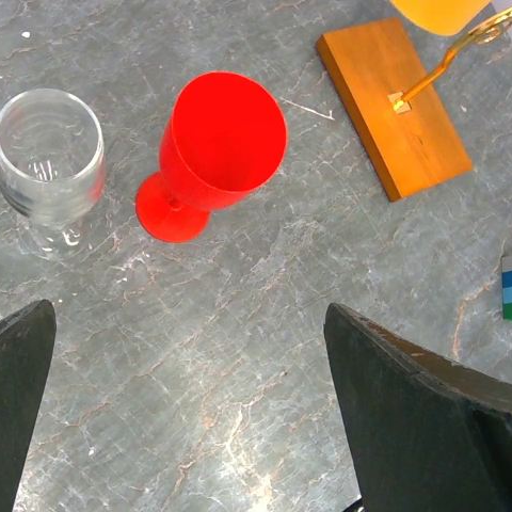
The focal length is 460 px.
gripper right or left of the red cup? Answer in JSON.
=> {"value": "left"}
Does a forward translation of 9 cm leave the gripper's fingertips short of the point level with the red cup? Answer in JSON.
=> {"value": true}
